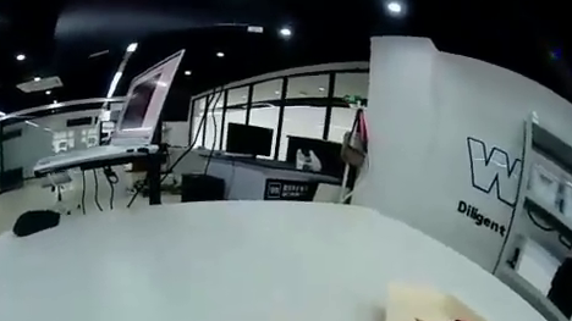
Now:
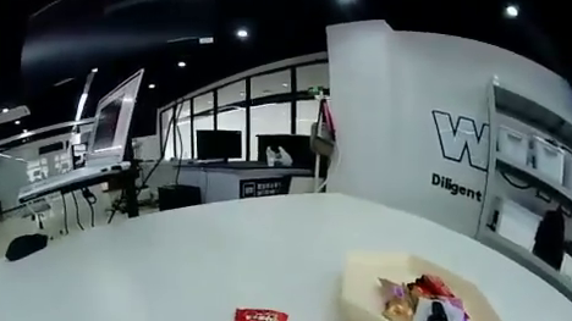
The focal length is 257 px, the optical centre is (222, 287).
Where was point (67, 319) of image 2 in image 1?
[67, 320]
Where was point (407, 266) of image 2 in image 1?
[442, 307]
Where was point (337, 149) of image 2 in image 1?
[368, 161]
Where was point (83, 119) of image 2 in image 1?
[115, 96]
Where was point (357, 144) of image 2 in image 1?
[388, 160]
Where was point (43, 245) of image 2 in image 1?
[54, 223]
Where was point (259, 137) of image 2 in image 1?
[290, 138]
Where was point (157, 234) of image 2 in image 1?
[178, 229]
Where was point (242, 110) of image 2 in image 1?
[276, 108]
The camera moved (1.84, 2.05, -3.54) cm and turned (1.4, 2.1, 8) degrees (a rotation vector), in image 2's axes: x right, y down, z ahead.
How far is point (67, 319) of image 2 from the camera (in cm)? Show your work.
In image 1: (67, 320)
Lens distortion: too large to triangulate
Depth ≈ 22.3 cm
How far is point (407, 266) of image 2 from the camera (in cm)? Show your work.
In image 1: (442, 307)
Lens distortion: too large to triangulate
Depth ≈ 28.1 cm
